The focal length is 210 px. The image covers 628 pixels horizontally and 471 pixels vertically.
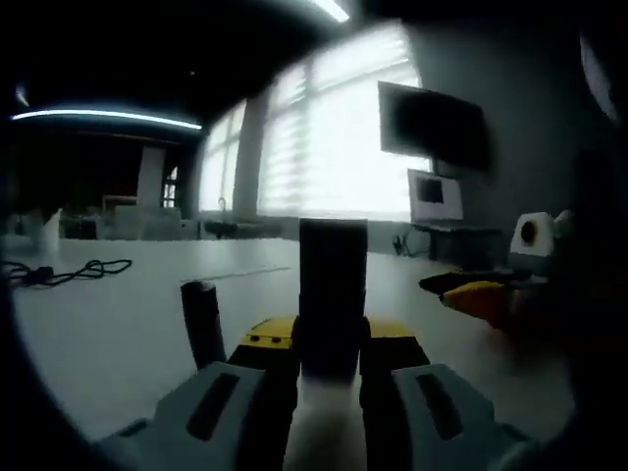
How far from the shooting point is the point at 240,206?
2.492 metres

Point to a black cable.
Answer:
[69, 272]

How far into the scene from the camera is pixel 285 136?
1.944m

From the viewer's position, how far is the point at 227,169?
9.090 ft

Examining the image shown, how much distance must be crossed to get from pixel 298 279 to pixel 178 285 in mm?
276

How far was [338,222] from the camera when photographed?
3.87 inches

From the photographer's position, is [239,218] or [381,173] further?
[239,218]

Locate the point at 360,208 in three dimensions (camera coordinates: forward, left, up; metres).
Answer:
(1.431, -0.279, 0.139)

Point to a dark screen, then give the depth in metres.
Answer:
(432, 123), 0.774 metres

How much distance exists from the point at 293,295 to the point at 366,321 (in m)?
0.279

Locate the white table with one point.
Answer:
(108,323)

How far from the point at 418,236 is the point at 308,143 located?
1.277 meters

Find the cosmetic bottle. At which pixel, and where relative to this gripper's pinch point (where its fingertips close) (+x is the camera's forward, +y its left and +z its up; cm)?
[333, 294], offset (-2.8, -0.9, 1.9)

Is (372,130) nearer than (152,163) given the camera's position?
Yes

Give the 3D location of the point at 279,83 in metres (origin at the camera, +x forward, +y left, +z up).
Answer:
(2.054, 0.505, 1.760)

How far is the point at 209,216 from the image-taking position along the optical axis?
315.6 centimetres

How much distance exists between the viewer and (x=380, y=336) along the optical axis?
92mm

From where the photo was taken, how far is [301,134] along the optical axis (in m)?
1.793

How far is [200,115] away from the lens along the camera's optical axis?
10.309 feet

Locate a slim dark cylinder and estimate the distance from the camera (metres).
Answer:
[202,320], 0.122 metres

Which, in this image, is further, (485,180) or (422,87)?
(422,87)

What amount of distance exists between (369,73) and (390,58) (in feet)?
0.764
